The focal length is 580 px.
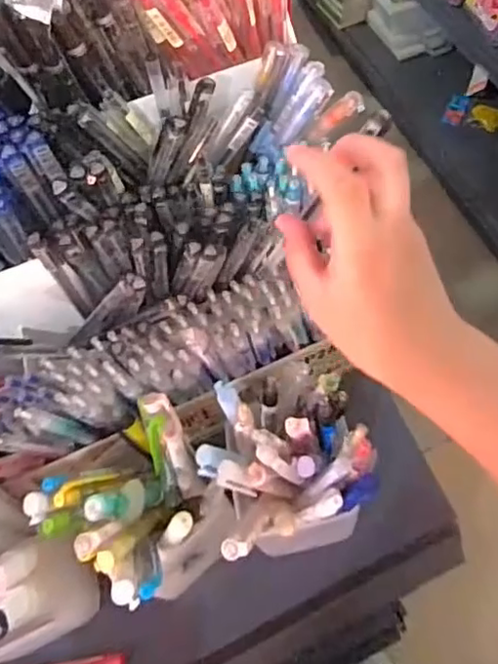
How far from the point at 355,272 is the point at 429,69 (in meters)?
1.79

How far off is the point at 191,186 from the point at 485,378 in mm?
207

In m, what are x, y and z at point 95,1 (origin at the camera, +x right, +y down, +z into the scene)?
(-0.082, -0.175, 0.279)

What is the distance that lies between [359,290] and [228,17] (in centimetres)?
18.0

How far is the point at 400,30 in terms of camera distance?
176.3cm

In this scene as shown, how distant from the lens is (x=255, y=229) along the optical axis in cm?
36.5

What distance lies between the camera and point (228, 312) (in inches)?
15.55

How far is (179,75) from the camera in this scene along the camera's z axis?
0.33 m

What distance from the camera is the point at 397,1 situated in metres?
1.66

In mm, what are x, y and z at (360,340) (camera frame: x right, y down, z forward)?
(58, 1, 306)

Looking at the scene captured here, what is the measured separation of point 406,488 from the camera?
475 mm

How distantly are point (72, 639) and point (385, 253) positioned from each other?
33.8cm

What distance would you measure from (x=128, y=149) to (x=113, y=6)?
9.2 centimetres

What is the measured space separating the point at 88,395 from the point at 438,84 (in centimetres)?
176.3

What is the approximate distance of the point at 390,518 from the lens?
47.9 centimetres

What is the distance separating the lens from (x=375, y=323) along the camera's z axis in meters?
0.29

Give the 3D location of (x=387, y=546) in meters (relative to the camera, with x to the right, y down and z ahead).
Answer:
(0.104, 0.148, 0.479)

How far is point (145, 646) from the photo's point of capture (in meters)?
0.46
